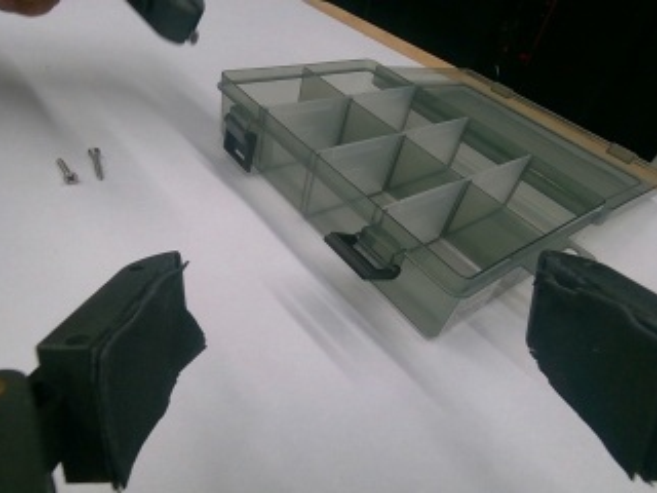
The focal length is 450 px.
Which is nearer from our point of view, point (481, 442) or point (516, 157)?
point (481, 442)

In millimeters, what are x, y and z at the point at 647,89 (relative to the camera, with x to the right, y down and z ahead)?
(1008, -496, 1425)

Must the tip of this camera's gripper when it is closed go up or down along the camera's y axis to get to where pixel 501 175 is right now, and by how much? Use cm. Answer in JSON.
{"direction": "up", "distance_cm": 4.6}

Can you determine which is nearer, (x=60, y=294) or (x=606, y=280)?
(x=606, y=280)

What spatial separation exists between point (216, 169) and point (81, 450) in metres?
0.221

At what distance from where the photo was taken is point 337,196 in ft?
0.695

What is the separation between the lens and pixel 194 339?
0.311 ft

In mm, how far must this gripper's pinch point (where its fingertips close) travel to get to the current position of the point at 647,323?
62

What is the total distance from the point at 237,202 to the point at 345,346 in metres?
0.106

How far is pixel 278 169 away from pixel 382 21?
1.464 metres

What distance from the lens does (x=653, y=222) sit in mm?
321

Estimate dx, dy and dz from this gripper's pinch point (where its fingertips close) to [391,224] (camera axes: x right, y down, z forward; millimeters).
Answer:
(20, -16, 76)

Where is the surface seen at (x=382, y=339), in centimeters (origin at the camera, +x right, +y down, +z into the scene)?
(2.4, 4.1, 19.7)

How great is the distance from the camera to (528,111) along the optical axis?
0.495 metres

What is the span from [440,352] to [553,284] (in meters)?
0.118

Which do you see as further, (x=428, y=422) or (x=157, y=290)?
(x=428, y=422)

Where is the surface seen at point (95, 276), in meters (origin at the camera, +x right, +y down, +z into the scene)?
(-0.101, 0.013, 0.191)

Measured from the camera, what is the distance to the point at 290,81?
301 millimetres

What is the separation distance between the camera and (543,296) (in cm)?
9.0

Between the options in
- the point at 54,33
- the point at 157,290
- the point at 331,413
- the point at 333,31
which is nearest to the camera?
the point at 157,290

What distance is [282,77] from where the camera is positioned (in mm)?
295

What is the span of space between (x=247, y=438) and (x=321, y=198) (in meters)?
0.118

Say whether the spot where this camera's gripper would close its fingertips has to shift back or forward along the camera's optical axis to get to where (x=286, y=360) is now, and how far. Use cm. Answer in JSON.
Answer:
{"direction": "forward", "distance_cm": 6.6}

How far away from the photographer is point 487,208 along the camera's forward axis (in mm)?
226

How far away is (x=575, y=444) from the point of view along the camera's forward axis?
178mm

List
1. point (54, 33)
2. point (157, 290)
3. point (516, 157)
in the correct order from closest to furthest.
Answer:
point (157, 290) → point (516, 157) → point (54, 33)

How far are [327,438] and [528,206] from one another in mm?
197
